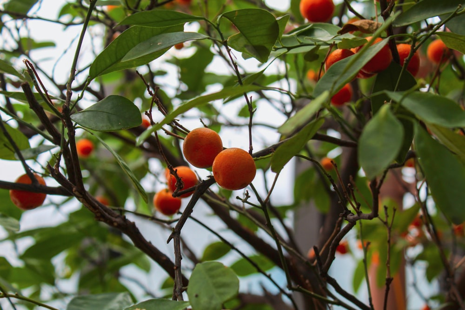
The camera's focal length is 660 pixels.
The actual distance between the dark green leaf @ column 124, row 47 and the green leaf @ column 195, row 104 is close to sixteen centimetres.
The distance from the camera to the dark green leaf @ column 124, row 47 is sixty-one centimetres.
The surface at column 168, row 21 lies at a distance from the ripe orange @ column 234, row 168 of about fifteen centimetres.
